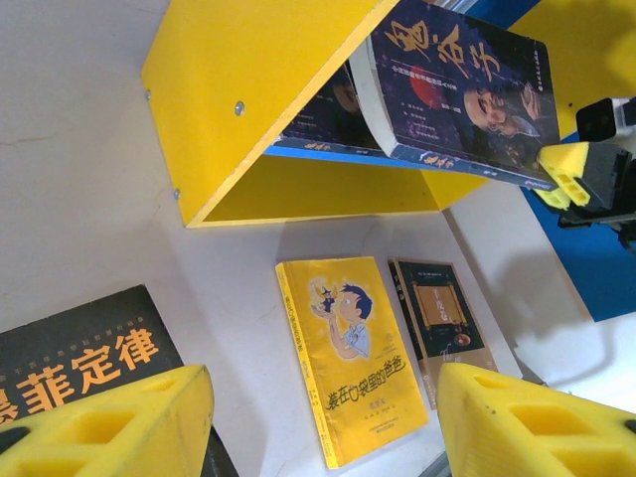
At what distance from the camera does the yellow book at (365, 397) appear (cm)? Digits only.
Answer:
41
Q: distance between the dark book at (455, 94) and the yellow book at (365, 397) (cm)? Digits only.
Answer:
31
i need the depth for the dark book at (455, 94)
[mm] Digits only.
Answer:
317
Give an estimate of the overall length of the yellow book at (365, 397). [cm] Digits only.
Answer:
21
